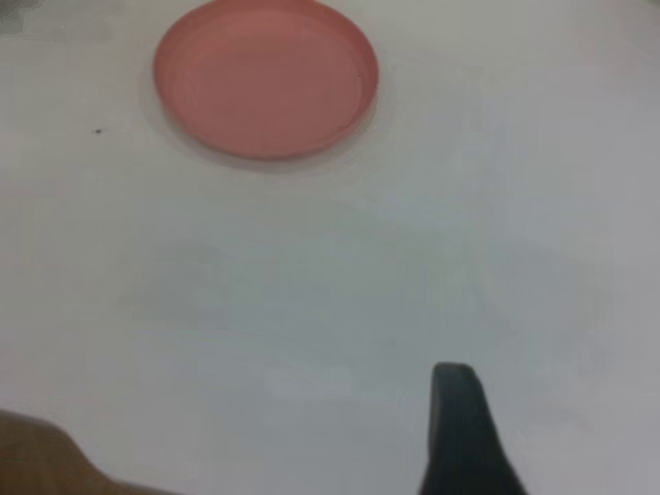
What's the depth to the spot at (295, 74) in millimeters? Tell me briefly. Somewhere near 595 millimeters.
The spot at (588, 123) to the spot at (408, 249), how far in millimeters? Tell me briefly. About 227 millimeters, straight-line.
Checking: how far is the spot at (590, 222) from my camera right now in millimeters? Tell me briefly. About 531 millimeters.
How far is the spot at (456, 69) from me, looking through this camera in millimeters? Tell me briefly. Depth: 617 millimeters.
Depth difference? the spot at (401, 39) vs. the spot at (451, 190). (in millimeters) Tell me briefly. Something like 94 millimeters.
